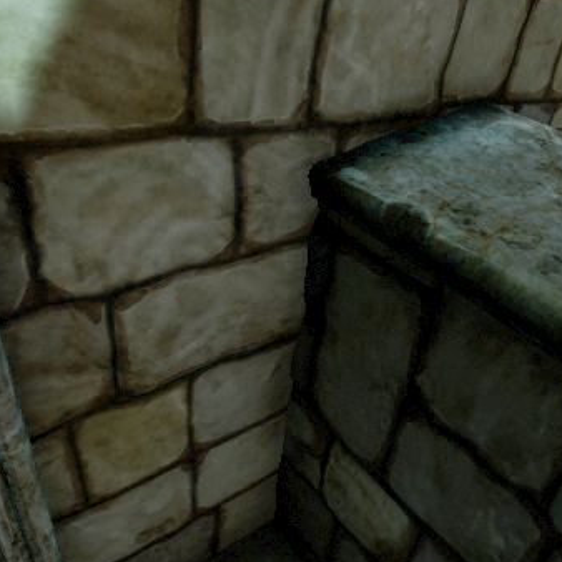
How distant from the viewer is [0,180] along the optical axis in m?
0.94

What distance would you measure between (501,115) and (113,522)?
1613 millimetres

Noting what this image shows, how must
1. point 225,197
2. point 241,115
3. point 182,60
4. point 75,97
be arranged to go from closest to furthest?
point 75,97
point 182,60
point 241,115
point 225,197

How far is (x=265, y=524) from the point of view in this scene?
2.16m

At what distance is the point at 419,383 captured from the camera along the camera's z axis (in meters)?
1.24

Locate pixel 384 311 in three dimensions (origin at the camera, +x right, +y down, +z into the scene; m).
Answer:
(0.26, 0.08, 1.27)

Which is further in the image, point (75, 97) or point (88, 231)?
point (88, 231)

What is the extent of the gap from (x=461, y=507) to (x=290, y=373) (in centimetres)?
69

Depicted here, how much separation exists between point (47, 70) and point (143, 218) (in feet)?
1.04

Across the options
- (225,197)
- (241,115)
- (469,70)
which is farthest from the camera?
(469,70)

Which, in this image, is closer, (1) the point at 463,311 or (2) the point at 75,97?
(2) the point at 75,97

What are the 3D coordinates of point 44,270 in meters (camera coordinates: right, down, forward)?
(-0.44, -0.02, 1.07)

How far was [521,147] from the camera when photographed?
1.33 m

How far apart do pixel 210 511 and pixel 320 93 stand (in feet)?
4.65

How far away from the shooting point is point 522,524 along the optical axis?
1.08 m

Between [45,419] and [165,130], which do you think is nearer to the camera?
[165,130]

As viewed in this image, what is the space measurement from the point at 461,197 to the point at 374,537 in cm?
107

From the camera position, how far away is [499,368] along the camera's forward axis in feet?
3.38

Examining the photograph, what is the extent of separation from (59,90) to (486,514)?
3.95 feet

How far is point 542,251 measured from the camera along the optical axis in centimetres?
99

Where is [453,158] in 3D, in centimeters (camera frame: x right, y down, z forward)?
(43, -30, 130)

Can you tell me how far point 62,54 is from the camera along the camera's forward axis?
0.89 m

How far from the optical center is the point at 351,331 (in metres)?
1.41
